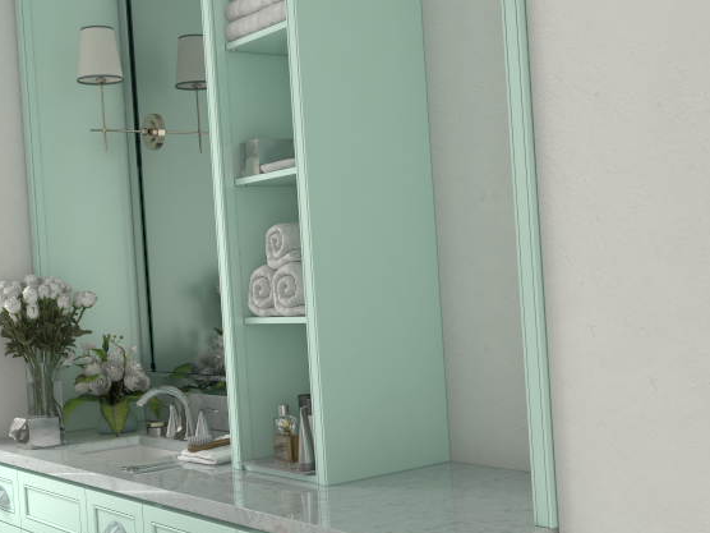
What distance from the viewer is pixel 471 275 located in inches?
125

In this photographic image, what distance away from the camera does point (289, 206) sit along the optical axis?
11.5 ft

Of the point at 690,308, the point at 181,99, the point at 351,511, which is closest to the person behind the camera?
the point at 690,308

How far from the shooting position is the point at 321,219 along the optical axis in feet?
9.98

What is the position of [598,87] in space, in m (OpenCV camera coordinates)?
(0.48, -0.35, 2.23)

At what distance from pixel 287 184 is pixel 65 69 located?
164cm

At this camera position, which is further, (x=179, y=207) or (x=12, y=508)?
(x=179, y=207)

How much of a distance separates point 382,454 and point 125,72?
93.7 inches

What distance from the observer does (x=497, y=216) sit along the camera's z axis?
3.07 metres

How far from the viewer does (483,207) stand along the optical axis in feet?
10.2

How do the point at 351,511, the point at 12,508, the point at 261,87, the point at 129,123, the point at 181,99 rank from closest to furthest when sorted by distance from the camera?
the point at 351,511 < the point at 261,87 < the point at 12,508 < the point at 181,99 < the point at 129,123

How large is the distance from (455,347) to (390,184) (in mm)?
500

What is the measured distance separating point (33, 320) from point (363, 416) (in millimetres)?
1719

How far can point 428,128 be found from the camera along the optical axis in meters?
3.28

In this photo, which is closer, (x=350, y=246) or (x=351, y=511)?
(x=351, y=511)

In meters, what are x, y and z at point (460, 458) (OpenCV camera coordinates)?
(0.30, 0.55, 3.24)

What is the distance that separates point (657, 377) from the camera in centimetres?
214

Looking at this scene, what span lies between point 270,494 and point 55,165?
2.19 m

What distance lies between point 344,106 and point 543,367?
3.52ft

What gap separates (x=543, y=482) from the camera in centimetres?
237

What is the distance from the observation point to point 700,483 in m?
2.08

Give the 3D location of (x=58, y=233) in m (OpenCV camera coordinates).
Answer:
(-1.21, -0.13, 4.63)

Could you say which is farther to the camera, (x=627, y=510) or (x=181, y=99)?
(x=181, y=99)
